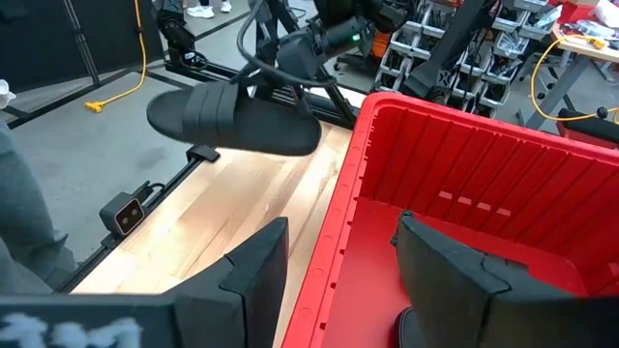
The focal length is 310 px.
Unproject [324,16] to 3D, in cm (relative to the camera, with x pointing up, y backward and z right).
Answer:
(21.3, -42.1, 1.9)

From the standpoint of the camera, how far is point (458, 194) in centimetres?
51.9

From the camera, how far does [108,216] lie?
1.412ft

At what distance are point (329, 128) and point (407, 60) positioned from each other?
1.760 metres

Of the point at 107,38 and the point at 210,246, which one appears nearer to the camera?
the point at 210,246

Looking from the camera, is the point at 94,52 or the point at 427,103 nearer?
the point at 427,103

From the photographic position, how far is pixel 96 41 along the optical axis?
1.998 meters

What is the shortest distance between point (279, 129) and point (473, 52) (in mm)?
2090

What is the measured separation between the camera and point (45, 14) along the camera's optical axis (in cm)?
174.1

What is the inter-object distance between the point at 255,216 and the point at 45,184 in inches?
61.58

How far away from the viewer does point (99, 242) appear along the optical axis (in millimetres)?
1342

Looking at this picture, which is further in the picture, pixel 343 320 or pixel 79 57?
pixel 79 57

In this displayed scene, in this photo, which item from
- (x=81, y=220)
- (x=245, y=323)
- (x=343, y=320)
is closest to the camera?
(x=245, y=323)

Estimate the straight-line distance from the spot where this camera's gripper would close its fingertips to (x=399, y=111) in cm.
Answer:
38.3

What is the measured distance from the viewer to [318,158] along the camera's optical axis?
646mm

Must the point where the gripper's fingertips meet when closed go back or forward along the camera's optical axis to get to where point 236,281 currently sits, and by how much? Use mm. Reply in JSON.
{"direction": "back", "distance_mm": 47}

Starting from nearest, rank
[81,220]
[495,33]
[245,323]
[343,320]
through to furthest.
[245,323], [343,320], [81,220], [495,33]

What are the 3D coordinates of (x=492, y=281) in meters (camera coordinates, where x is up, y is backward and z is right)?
(-0.021, -0.062, 0.036)

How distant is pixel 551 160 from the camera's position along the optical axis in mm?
442

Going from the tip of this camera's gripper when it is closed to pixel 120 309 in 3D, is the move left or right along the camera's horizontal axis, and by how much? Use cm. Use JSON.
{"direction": "left", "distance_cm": 3.2}

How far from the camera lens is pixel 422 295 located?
0.280 feet

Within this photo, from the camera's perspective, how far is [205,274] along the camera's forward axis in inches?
2.61

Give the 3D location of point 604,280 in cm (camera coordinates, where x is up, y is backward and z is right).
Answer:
(-16.2, -48.3, 45.3)

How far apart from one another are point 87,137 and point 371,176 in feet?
6.026

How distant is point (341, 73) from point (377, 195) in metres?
2.323

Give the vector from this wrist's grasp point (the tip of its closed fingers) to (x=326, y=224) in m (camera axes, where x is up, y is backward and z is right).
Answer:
(-0.028, -0.188, 0.004)

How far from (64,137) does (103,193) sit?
1.715ft
